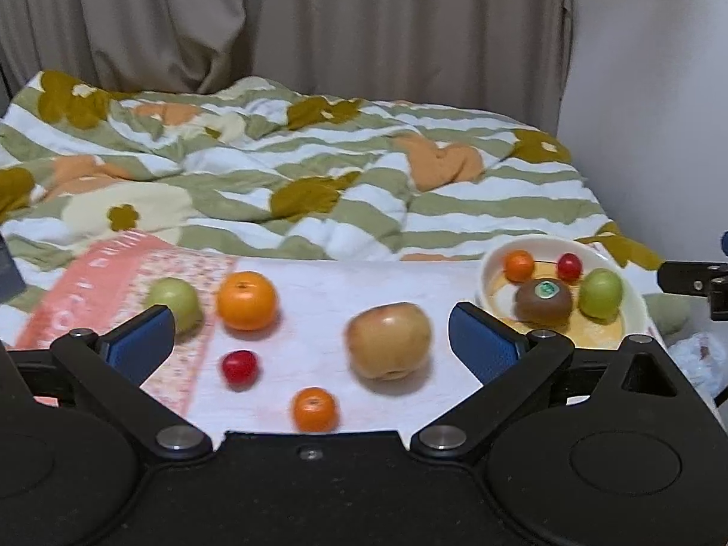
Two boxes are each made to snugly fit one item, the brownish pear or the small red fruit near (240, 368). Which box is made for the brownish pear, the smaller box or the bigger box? the bigger box
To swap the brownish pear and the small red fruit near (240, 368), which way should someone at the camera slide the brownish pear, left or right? left
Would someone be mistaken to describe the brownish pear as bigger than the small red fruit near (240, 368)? no
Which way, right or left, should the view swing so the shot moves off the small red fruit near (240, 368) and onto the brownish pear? right
